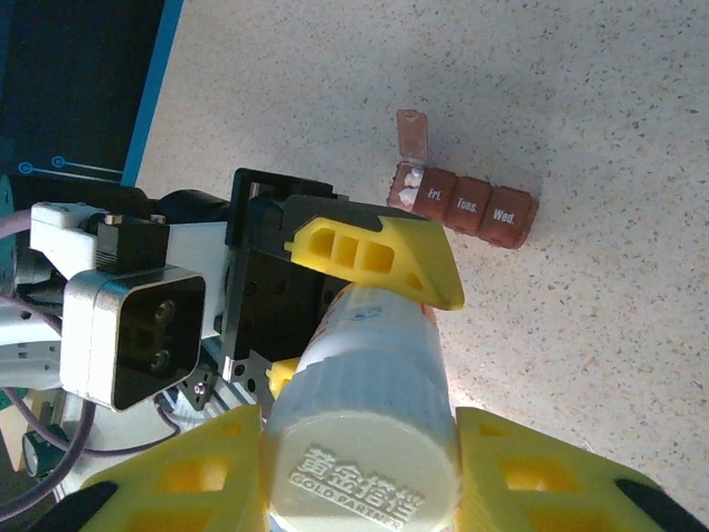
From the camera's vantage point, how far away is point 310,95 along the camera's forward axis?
451mm

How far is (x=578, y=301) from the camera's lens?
28.7cm

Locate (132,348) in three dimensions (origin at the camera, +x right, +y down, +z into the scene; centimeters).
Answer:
(-7.0, 2.6, 13.7)

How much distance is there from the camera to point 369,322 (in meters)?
0.114

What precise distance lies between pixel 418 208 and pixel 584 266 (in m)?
0.124

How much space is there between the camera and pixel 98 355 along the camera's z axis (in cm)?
13.2

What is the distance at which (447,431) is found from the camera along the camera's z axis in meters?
0.076

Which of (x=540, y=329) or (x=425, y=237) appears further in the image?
(x=540, y=329)

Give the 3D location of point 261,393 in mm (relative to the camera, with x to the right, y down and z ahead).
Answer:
(-39, 53, 182)

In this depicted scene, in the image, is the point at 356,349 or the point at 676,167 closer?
the point at 356,349

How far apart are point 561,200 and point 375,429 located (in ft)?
0.887

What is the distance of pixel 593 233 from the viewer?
28.3 centimetres

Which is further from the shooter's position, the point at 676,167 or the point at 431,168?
the point at 431,168

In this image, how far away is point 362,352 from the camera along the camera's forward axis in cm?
9.2

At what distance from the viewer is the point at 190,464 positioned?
70 millimetres

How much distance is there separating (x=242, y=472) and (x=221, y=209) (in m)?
0.185

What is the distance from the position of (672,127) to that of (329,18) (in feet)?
1.066
